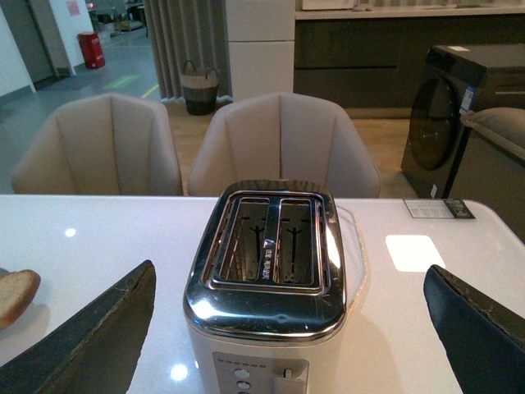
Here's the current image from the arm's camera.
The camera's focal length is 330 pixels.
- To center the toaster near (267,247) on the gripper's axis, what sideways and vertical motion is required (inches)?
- 0.2 in to the left / 5.7 in down
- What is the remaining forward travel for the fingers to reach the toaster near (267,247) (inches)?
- 7.7 in
